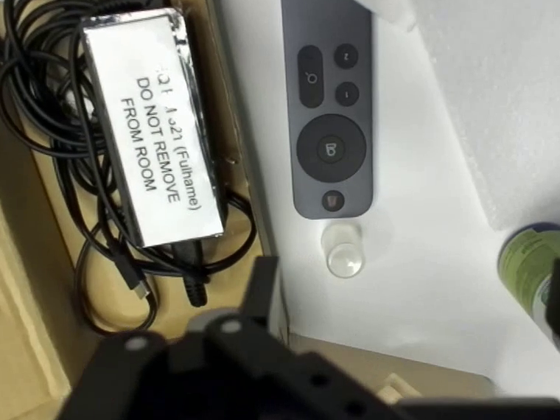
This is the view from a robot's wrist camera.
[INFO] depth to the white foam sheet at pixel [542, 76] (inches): 11.1
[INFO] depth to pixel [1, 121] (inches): 11.2
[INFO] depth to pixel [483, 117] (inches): 11.5
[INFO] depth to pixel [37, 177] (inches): 12.2
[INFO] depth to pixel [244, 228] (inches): 12.5
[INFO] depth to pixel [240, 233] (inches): 12.5
